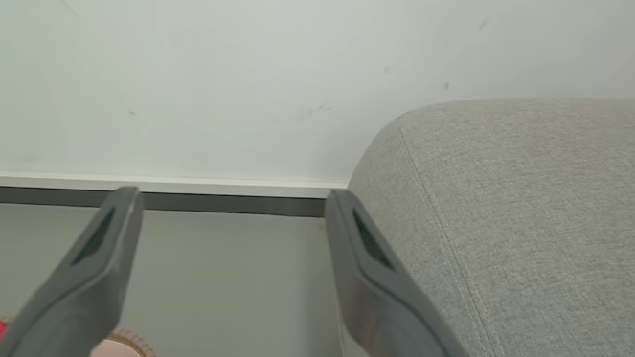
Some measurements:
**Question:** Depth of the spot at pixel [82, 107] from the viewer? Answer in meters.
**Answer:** 0.710m.

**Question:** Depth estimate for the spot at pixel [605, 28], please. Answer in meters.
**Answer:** 0.687m.

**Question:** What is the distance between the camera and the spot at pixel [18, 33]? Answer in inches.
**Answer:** 25.1in.

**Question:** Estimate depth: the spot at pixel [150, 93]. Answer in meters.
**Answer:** 0.703m.

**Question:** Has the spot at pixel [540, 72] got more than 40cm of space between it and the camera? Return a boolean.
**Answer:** True

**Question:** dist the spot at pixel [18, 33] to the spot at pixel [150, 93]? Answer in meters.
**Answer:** 0.216m.

